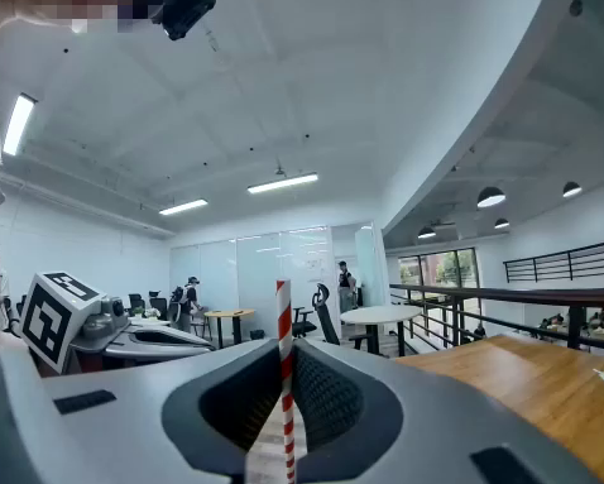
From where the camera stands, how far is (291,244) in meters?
4.296

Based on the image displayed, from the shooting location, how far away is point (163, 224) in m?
4.741

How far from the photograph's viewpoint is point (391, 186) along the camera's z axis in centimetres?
303.7

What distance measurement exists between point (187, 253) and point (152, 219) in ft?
4.532

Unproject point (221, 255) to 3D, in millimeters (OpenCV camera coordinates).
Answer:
(-2036, 346, 4610)

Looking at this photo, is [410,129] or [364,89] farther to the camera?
[364,89]

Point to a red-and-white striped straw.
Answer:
(284, 374)

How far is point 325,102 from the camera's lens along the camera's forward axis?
258.7 centimetres

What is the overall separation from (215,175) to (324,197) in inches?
96.52

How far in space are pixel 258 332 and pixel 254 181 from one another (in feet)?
11.057

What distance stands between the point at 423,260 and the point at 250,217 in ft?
19.889

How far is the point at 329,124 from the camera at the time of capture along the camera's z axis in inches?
118.94

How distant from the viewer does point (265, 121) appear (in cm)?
287.0

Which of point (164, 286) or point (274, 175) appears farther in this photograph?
point (164, 286)

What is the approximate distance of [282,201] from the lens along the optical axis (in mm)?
4482

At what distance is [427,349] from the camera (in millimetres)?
2163

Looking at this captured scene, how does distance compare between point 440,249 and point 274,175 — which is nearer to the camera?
point 274,175

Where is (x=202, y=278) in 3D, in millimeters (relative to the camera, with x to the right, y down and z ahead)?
(-2614, 959, 4623)
